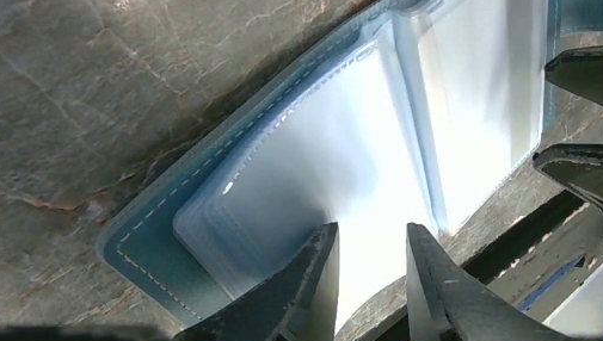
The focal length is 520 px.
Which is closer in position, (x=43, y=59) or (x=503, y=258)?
(x=43, y=59)

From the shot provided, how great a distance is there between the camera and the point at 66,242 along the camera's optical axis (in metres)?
0.110

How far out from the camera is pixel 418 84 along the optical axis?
138 millimetres

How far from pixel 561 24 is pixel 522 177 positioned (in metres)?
0.080

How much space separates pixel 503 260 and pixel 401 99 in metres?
0.177

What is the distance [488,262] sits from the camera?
0.273 m

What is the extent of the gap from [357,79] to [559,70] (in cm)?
8.6

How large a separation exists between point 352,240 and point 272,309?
0.250 feet

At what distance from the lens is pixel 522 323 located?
7.4cm

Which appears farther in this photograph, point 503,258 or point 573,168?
point 503,258

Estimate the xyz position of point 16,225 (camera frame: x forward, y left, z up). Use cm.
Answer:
(10.3, 5.1, -1.0)

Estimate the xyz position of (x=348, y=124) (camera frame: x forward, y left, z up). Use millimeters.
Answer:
(132, -12, 12)

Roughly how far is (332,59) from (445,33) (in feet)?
0.115

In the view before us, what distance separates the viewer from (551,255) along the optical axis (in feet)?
1.051

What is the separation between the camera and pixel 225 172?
0.117 m

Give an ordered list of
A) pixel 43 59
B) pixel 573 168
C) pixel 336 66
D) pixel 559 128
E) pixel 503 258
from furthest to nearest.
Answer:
pixel 503 258 > pixel 559 128 > pixel 573 168 > pixel 336 66 > pixel 43 59

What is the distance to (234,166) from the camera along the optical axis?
0.384ft

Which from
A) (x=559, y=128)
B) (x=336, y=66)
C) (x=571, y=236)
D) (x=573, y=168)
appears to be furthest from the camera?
(x=571, y=236)

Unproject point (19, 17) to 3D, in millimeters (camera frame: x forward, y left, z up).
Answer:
(86, 43, 24)

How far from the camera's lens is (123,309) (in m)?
0.128

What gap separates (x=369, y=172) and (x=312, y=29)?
0.046 m

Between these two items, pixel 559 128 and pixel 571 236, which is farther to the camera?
pixel 571 236

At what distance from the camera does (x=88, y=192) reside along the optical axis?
10.8 cm
